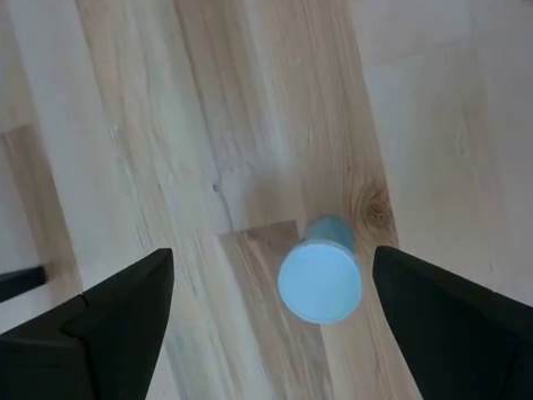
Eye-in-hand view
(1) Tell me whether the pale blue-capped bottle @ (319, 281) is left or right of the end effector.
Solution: For the pale blue-capped bottle @ (319, 281), it's right.
